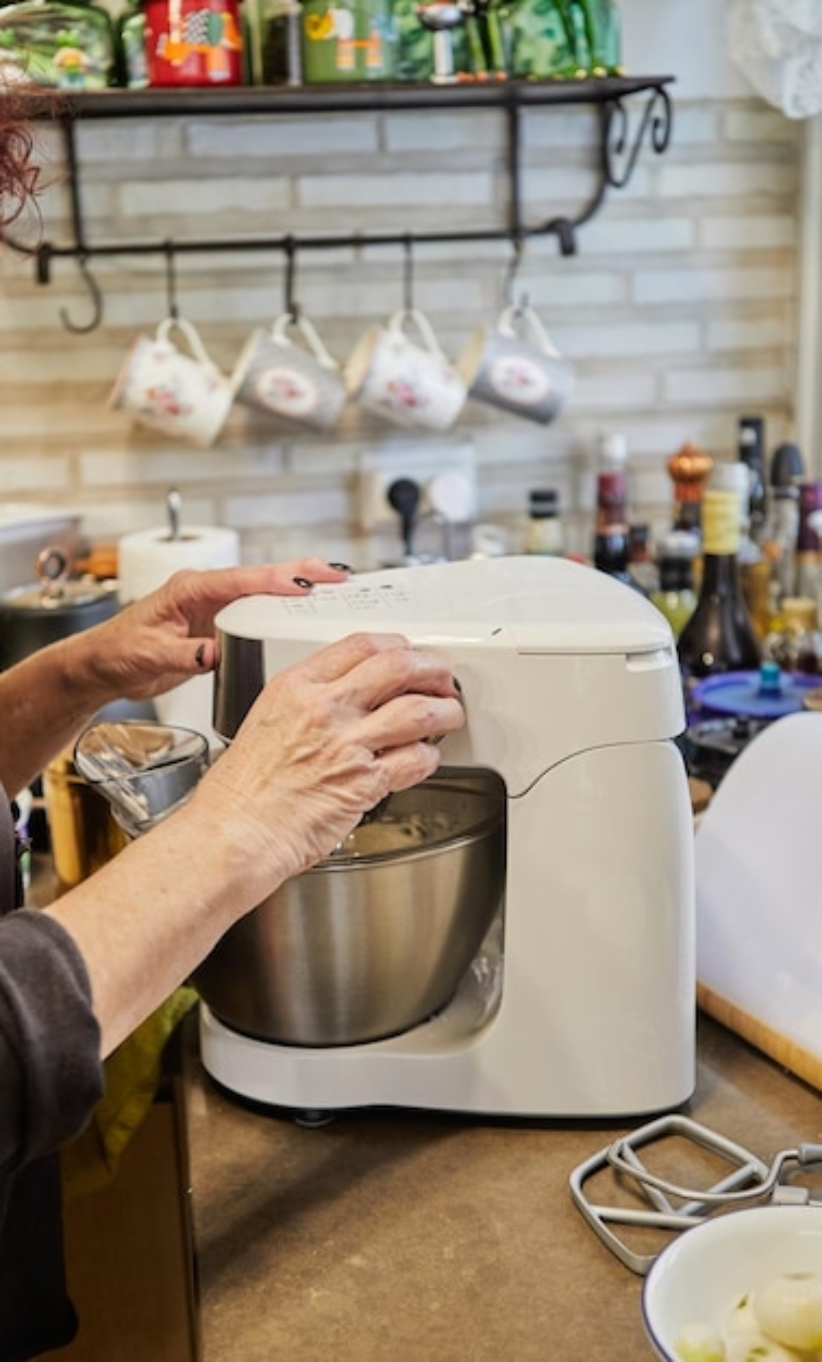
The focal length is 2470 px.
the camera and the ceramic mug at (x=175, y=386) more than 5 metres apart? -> No
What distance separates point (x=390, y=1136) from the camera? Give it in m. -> 1.53 metres
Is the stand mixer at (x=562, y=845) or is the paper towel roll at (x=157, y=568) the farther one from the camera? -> The paper towel roll
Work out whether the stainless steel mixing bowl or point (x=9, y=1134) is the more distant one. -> The stainless steel mixing bowl
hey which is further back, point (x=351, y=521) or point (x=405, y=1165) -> Point (x=351, y=521)
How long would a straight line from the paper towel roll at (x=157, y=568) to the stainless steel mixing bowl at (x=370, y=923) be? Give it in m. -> 0.65 metres
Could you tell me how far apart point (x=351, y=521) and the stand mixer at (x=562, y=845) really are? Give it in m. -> 0.83 metres
